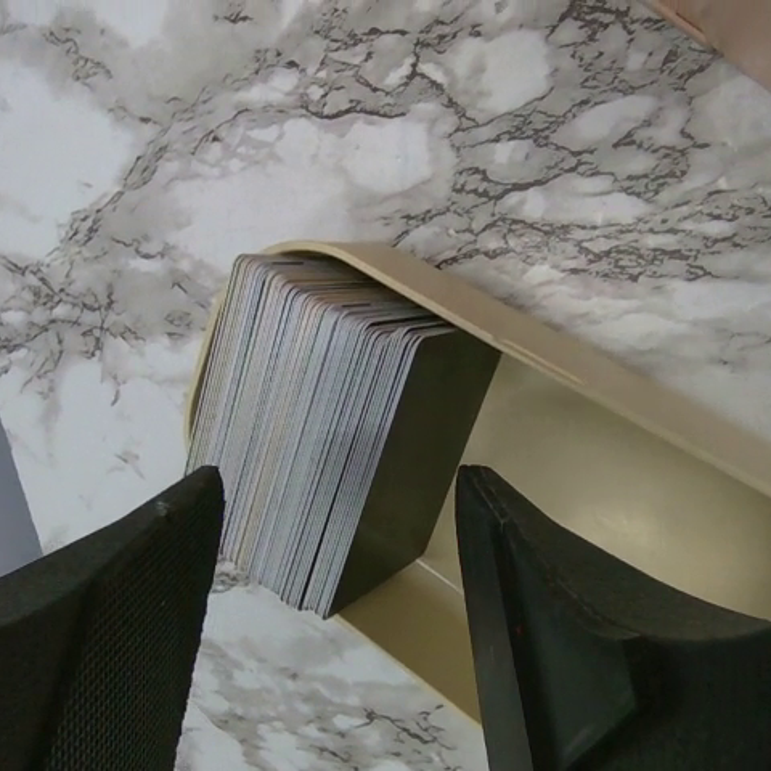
### How far away along the pointing direction is the card holder at pixel (670, 489) from the gripper fingertips? I need it in centimeters. Tell me briefly.
2 cm along the approach axis.

### distance left right from fingers to the card holder at pixel (670, 489)? I need it in centimeters. Tell me briefly.
9 cm to the right, roughly.

